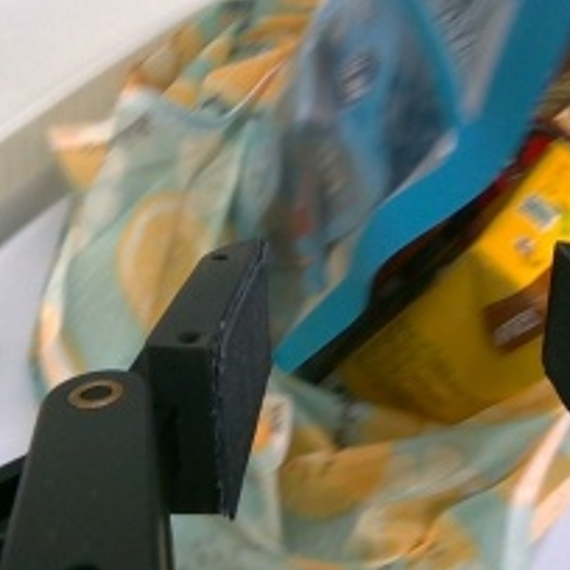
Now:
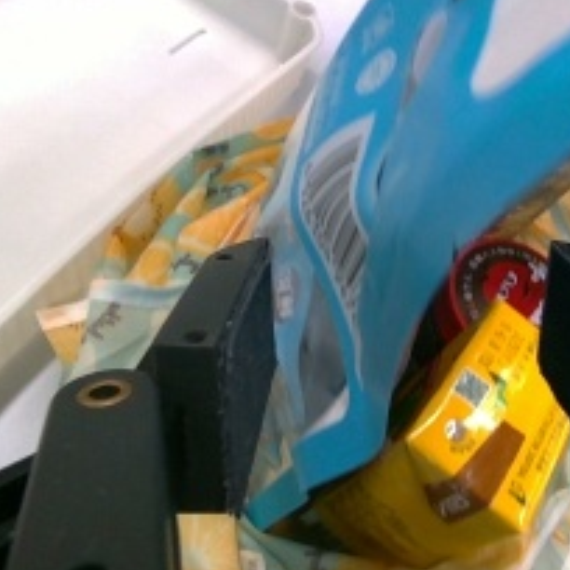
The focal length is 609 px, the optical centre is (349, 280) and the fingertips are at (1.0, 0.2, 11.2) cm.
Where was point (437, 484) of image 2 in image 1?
[500, 303]
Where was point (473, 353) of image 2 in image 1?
[538, 181]
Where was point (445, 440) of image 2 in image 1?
[514, 254]
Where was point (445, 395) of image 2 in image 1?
[510, 214]
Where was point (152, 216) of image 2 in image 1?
[172, 61]
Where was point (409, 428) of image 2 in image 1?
[474, 240]
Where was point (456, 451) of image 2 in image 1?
[527, 263]
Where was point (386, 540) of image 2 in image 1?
[422, 392]
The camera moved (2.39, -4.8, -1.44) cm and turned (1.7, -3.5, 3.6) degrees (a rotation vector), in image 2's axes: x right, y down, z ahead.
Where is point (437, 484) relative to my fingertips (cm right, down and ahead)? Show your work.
Match in image 1: (500, 303)
Lens distortion: small
With the camera's turn undone = (500, 303) rotated by (-1.7, 3.5, -3.6) degrees = (542, 311)
Shift in y = 311 - 484 = -173 px
Pixels from centre = 311 - 280 = 31 px
Depth = (focal length * move down - pixels from centre * move ahead) / shift = (609 * (-4.8) - 31 * (-1.44)) / (-173) = (-2923.2 - (-44.64)) / (-173) = -2878.56 / (-173) = 16.6 cm
Right of the camera = (x - centre x) * depth / focal length = (437 - 349) * 16.6 / 609 = 2.4 cm
Down from the camera = (y - centre y) * depth / focal length = (484 - 280) * 16.6 / 609 = 5.6 cm
Offset = (right, down, depth) - fingertips = (2.4, 5.6, 16.6) - (1.0, 0.2, 11.2) = (1.4, 5.4, 5.4) cm
Between the fingers? no
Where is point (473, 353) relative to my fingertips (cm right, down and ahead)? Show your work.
Match in image 1: (538, 181)
Lens distortion: small
With the camera's turn undone = (538, 181) rotated by (-1.7, 3.5, -3.6) degrees = (572, 185)
Shift in y = 185 - 353 = -168 px
Pixels from centre = 185 - 280 = -95 px
Depth = (focal length * move down - pixels from centre * move ahead) / shift = (609 * (-4.8) - (-95) * (-1.44)) / (-168) = (-2923.2 - 136.8) / (-168) = -3060 / (-168) = 18.2 cm
Right of the camera = (x - centre x) * depth / focal length = (473 - 349) * 18.2 / 609 = 3.7 cm
Down from the camera = (y - centre y) * depth / focal length = (353 - 280) * 18.2 / 609 = 2.2 cm
Offset = (right, down, depth) - fingertips = (3.7, 2.2, 18.2) - (1.0, 0.2, 11.2) = (2.7, 2.0, 7.0) cm
Between the fingers? no
